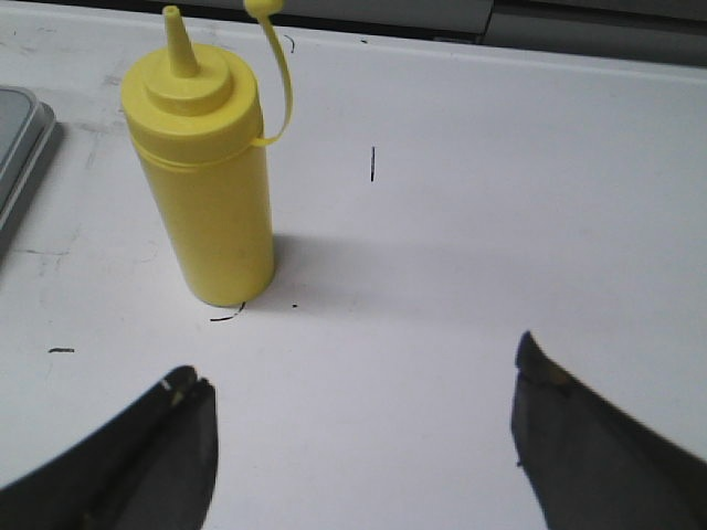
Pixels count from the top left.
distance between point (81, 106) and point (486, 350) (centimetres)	37.7
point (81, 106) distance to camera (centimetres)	45.5
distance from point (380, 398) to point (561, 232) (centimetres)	19.9
